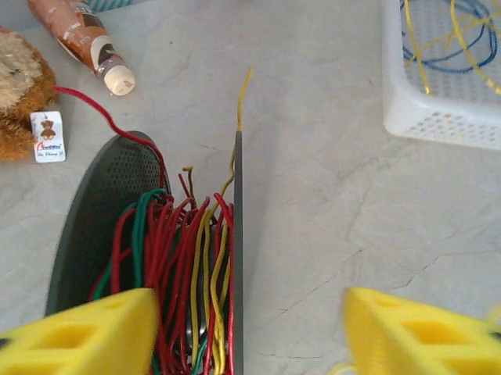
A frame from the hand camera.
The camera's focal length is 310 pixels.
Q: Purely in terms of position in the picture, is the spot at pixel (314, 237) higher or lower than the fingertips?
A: higher
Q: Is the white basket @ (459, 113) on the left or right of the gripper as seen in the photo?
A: right
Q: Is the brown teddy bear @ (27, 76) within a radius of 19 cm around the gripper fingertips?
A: no
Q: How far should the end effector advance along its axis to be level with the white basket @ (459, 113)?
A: 182 mm
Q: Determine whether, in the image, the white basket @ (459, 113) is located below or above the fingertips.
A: above
